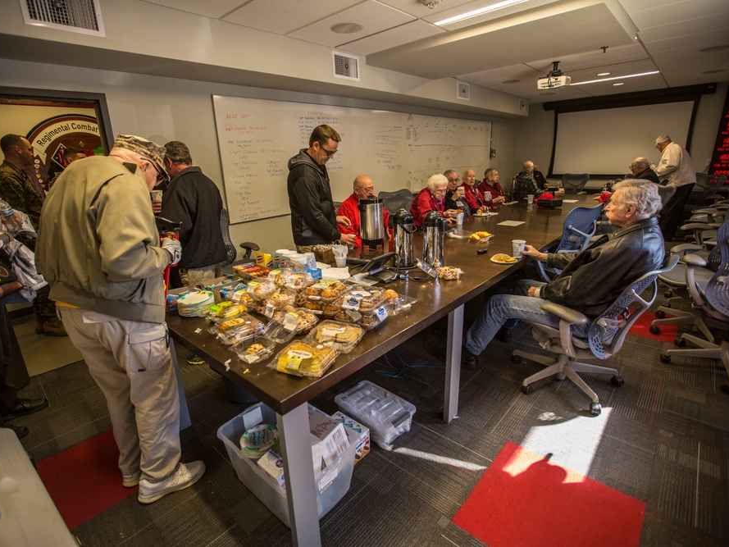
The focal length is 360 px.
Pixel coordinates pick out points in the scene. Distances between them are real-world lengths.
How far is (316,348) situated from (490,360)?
1846 millimetres

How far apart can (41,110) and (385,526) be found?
4.45 m

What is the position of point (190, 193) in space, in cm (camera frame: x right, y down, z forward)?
(-117, -54, 238)

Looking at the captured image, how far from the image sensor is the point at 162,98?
10.1ft

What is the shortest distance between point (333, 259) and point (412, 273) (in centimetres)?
50

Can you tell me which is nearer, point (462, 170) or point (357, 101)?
point (357, 101)

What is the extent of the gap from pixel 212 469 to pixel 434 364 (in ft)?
5.07

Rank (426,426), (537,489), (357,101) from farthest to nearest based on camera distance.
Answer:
(357,101) > (426,426) > (537,489)

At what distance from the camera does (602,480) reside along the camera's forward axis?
5.40 ft

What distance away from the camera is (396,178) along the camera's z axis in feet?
18.3

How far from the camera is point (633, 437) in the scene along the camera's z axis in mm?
1891

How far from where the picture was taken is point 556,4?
2.76 m

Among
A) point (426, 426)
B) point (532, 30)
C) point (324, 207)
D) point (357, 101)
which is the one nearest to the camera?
point (426, 426)

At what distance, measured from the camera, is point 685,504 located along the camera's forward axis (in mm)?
1528

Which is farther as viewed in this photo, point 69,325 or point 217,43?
point 217,43

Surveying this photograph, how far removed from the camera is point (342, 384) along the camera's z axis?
236 cm

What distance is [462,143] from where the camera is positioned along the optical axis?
279 inches

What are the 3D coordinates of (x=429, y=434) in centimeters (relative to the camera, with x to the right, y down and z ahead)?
(35, 87, 193)

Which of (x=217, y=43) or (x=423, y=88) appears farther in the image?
(x=423, y=88)

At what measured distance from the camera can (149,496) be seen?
5.10ft

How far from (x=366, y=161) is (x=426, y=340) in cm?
298

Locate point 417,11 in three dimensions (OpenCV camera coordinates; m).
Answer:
(0.41, -2.03, 2.79)

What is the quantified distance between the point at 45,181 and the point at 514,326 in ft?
15.1
